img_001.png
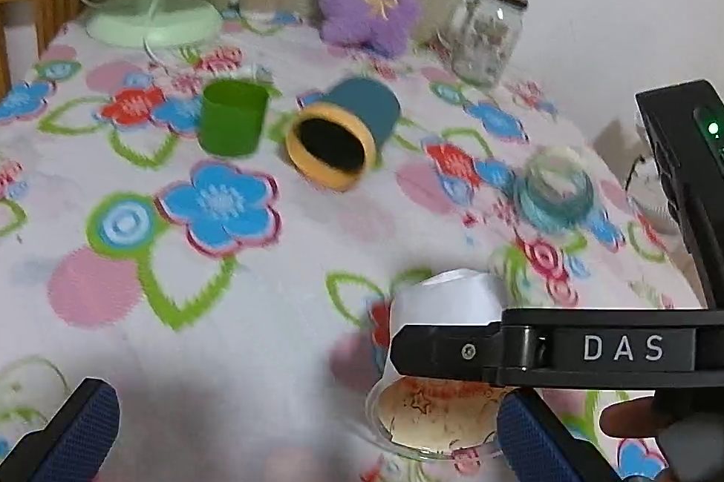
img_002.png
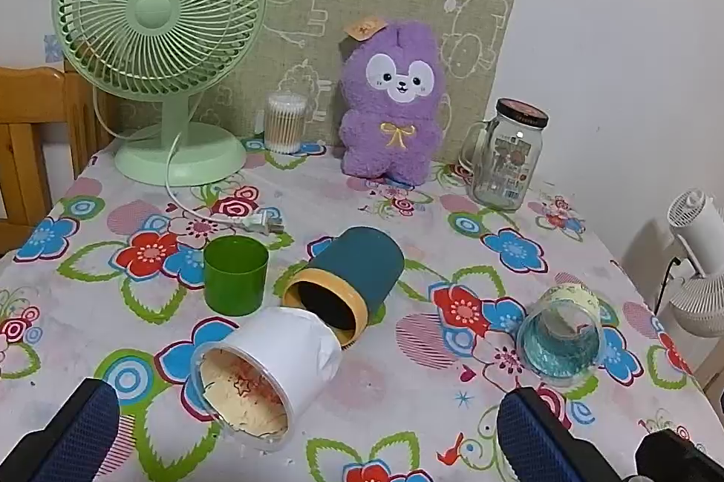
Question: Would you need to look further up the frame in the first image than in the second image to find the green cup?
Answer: yes

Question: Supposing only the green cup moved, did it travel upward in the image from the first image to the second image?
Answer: no

